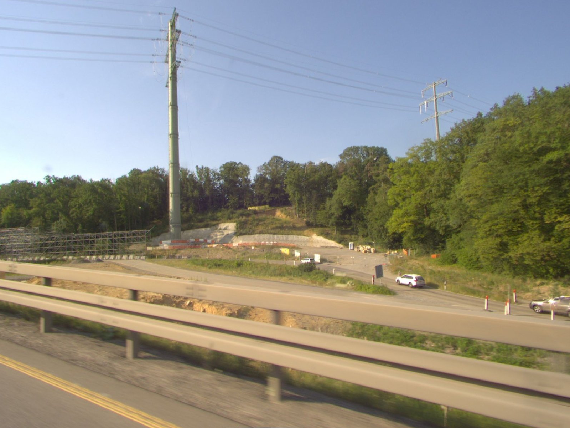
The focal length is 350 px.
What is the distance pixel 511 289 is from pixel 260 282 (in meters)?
33.0

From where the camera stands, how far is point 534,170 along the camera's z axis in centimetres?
4239

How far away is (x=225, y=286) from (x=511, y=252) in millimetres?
37185

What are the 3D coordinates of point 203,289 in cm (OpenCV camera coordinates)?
(-1066, 948, 4476)

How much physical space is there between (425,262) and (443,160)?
750 inches

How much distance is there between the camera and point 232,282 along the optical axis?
53993 millimetres

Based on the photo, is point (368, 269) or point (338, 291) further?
point (368, 269)

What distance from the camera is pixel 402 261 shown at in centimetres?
7211

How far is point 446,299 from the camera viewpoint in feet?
137

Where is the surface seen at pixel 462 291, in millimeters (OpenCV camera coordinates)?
(22040, 9336, 44872)

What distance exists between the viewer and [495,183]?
150 feet

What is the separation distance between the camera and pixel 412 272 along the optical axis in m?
58.8

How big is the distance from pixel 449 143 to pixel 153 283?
5516 centimetres

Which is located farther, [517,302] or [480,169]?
[480,169]

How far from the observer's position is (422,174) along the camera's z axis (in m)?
79.8

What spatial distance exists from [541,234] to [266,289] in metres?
33.5

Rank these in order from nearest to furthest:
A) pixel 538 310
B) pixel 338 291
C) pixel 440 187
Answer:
pixel 538 310 → pixel 338 291 → pixel 440 187

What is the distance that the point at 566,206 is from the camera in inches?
1578

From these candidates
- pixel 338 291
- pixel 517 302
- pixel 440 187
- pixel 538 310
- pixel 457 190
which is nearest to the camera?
pixel 538 310

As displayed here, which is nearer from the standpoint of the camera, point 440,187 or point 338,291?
point 338,291

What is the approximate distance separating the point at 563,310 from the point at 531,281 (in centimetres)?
1278

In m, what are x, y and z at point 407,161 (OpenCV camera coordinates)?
(26.23, -10.85, 77.77)

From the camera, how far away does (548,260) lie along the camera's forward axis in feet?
137
